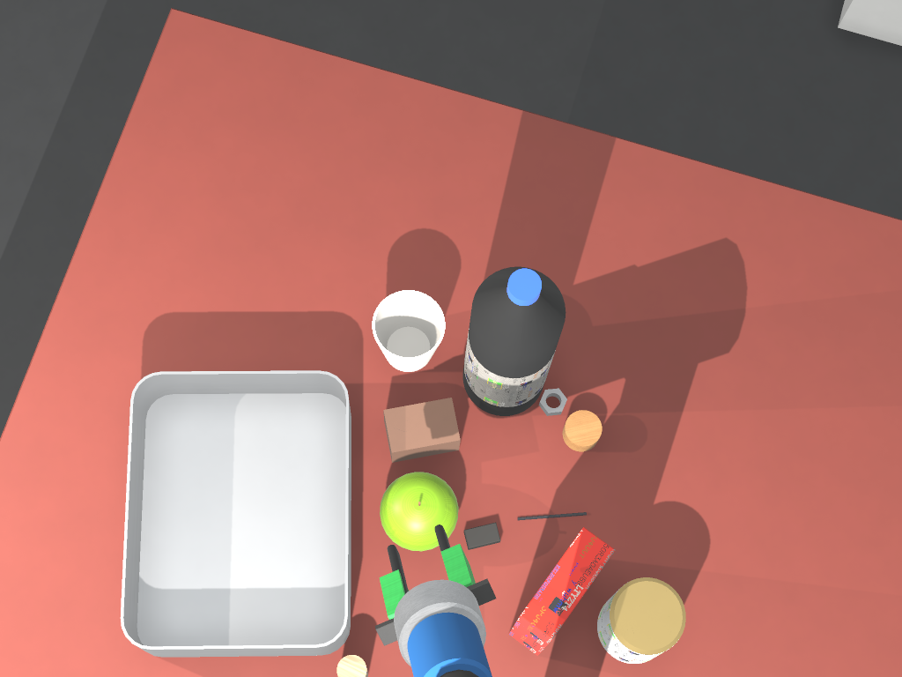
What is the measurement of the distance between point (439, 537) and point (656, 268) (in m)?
0.481

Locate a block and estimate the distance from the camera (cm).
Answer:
(482,536), 161.9 cm

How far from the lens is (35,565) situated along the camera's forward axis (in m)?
1.611

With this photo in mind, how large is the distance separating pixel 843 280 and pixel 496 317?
49.5cm

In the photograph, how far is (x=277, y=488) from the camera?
1.638 meters

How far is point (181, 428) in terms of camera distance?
1.653 m

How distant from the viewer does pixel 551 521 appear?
164.0 centimetres

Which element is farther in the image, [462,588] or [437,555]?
[437,555]

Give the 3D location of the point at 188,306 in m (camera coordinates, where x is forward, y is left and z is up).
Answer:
(1.695, 0.284, 0.035)

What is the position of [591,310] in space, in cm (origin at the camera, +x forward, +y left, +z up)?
(170.7, -15.3, 3.0)

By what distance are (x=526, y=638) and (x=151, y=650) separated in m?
0.368

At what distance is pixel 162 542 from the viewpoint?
161.9cm

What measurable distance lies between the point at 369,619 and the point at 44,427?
1.311 ft

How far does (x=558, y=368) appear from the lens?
1.687 metres

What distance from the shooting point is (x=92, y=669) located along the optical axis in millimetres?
1583

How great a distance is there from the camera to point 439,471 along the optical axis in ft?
5.418

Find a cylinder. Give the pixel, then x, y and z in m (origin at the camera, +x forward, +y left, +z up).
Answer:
(582, 430), at (1.641, -0.138, -0.097)

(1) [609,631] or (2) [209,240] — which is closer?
(1) [609,631]

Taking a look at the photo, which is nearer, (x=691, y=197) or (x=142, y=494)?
(x=142, y=494)
